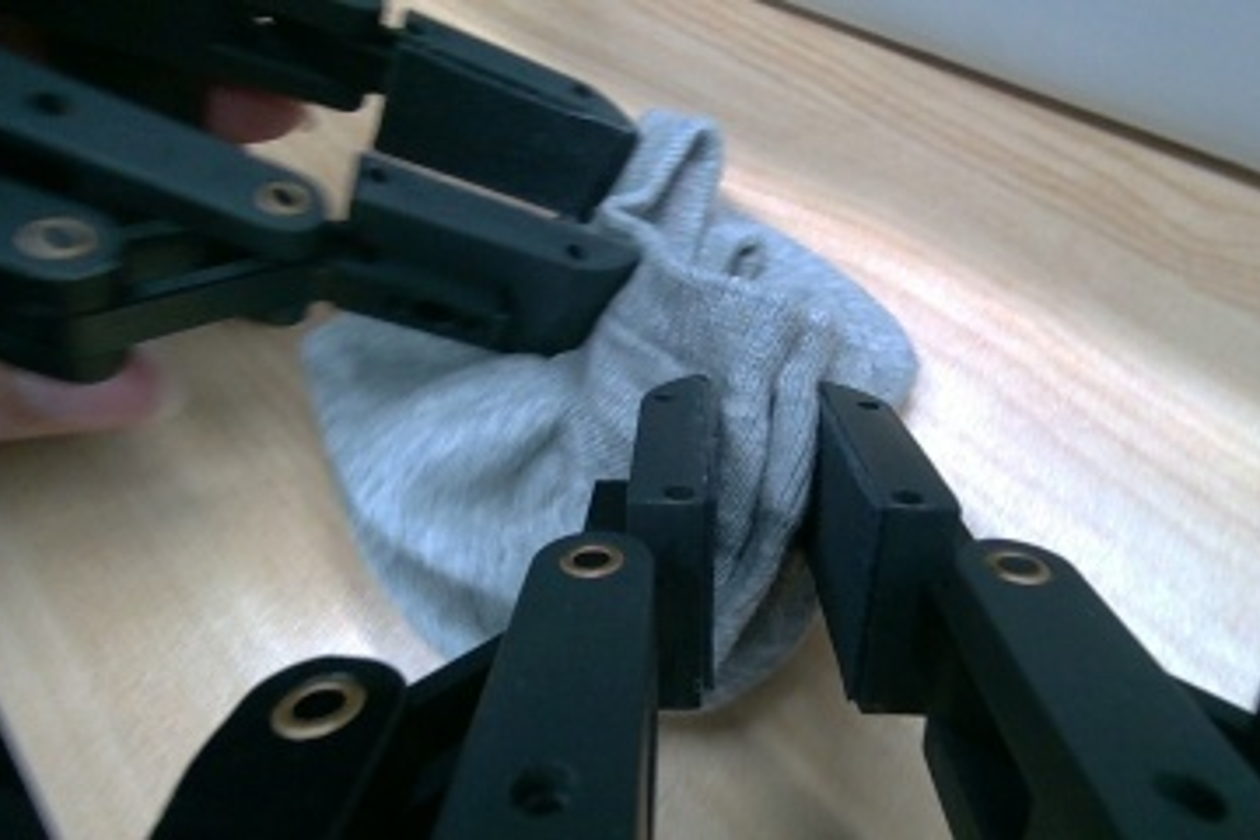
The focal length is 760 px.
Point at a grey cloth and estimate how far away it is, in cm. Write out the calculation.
Position in the image: (477, 435)
Opposite edges: (396, 597), (862, 293)
Apparent span = sqrt((862 - 396)^2 + (597 - 293)^2) = 556 px
Actual span ≈ 8.0 cm
Depth = focal length * actual span / apparent span = 760 * 8.0 / 556 = 10.9 cm
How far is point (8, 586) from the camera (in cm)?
12.9
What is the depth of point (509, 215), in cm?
9.3
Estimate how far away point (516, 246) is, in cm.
9.0
